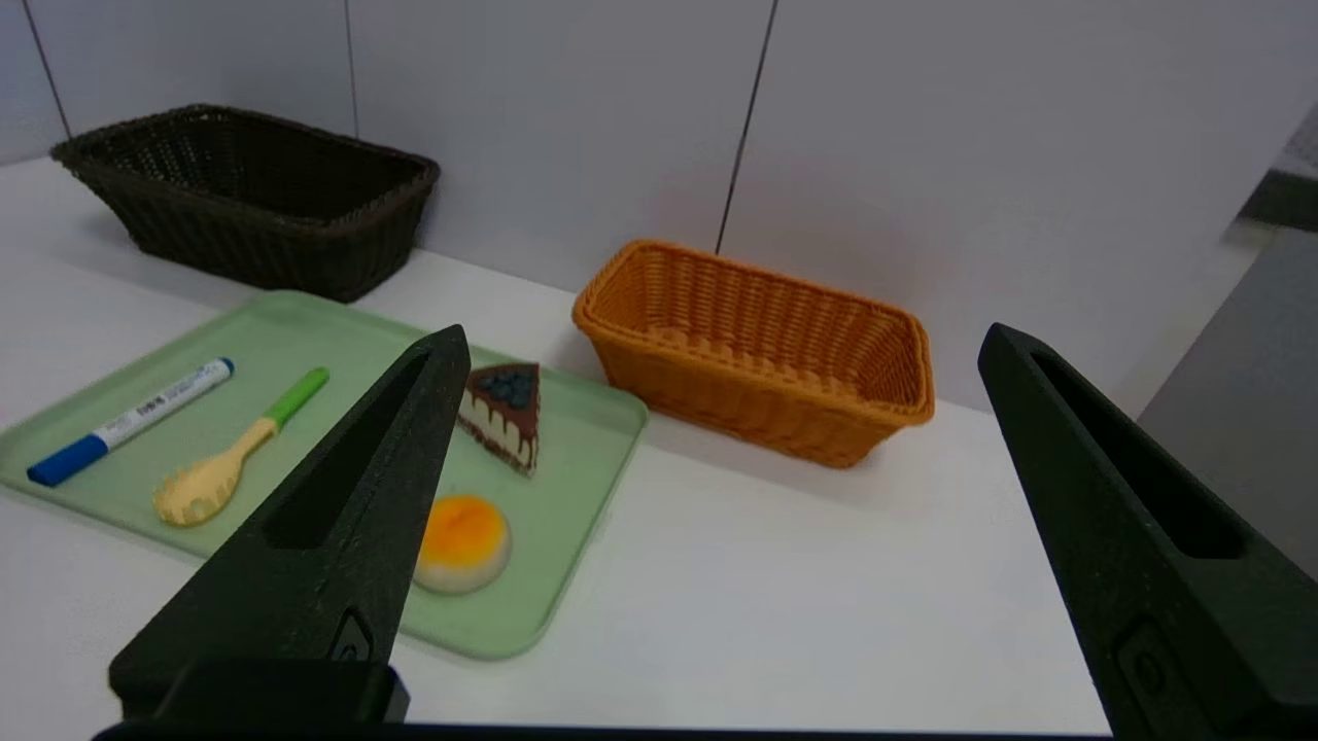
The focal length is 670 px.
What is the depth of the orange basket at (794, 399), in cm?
51.5
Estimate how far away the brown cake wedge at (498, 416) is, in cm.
50.1
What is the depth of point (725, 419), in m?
0.556
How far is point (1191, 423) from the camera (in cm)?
66.9
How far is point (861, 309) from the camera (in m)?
0.630
